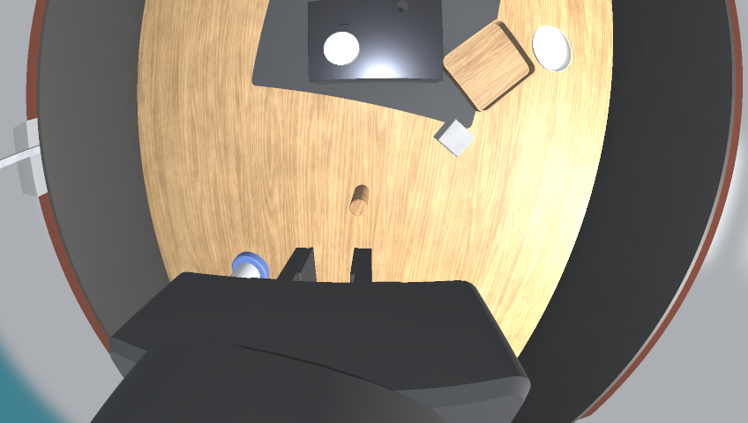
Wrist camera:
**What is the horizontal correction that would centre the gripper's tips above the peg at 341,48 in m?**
0.168 m

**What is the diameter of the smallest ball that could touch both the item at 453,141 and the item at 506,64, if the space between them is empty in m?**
0.042 m

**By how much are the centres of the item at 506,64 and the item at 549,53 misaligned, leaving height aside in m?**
0.145 m

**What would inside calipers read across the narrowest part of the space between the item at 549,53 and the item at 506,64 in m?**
0.018 m

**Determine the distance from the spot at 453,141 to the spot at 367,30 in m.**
0.220 m

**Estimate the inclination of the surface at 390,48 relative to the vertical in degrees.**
90 deg

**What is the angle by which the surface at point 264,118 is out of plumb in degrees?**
90 deg

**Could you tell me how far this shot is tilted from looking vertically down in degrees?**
22 deg

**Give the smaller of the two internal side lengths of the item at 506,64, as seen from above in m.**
0.111 m

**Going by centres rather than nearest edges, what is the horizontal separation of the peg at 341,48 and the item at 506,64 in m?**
0.245 m

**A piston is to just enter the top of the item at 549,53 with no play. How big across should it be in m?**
0.090 m

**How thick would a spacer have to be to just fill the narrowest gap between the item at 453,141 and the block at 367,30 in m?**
0.065 m

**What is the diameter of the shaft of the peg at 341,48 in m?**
0.052 m

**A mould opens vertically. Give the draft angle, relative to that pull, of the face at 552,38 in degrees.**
88 deg

